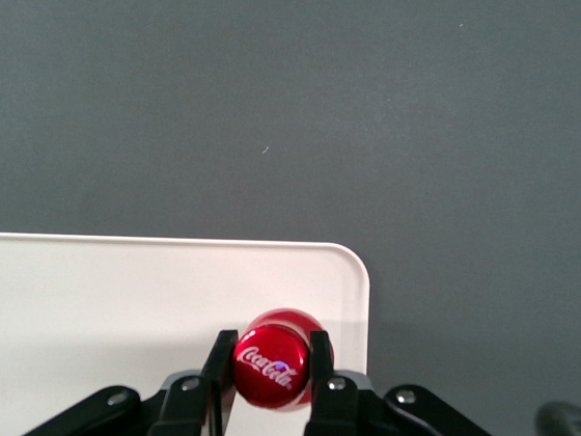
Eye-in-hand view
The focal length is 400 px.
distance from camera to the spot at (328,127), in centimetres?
33
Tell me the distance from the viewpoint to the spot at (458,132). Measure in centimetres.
34
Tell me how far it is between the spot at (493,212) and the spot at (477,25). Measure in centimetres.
16
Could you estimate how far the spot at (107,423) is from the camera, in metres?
0.10
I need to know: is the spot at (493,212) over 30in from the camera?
no
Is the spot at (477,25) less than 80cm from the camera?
yes
